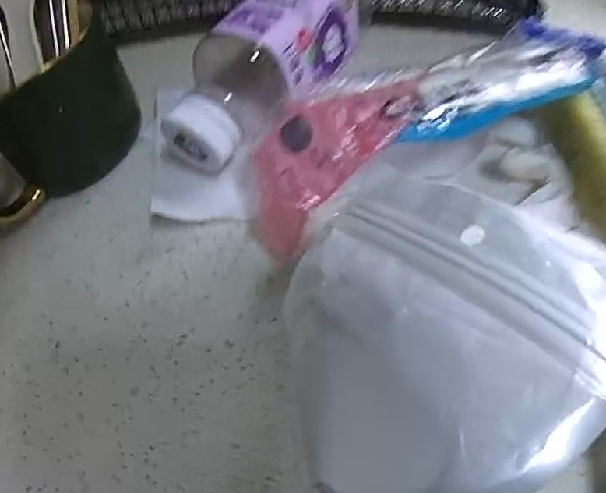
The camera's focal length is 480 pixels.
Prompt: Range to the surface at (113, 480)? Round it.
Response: roughly 16 centimetres

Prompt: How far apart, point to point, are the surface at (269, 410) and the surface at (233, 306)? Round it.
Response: roughly 5 centimetres

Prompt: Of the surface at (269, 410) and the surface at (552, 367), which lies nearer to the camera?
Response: the surface at (552, 367)

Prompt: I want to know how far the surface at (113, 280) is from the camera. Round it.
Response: roughly 22 centimetres

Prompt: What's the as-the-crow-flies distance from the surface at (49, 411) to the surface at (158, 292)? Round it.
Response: roughly 7 centimetres

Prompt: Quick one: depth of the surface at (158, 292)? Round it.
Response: roughly 21 centimetres

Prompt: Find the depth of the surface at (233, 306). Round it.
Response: roughly 20 centimetres

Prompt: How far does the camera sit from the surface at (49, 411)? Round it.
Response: roughly 18 centimetres

